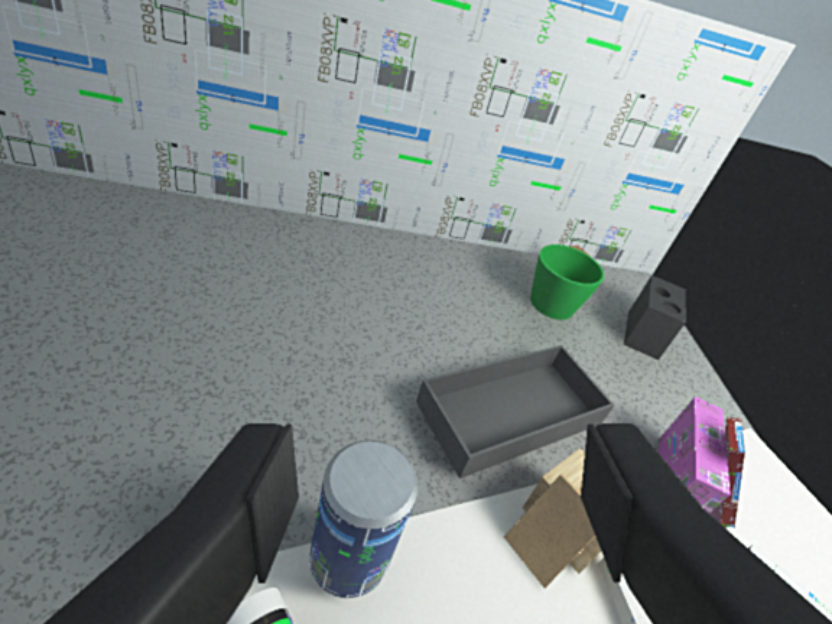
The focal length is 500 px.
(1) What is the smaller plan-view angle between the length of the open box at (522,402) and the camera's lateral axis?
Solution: about 26°
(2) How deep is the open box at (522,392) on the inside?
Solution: about 0.034 m
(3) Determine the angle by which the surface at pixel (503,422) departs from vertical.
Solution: about 90°
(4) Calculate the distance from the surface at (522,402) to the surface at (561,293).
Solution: about 0.186 m
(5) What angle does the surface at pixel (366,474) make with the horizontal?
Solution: about 0°
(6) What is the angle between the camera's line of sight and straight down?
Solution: about 50°
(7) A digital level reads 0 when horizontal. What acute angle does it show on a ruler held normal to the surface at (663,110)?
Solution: about 0°
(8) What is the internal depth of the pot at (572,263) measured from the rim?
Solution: about 0.075 m
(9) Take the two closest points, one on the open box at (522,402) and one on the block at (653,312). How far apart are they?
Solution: about 0.146 m
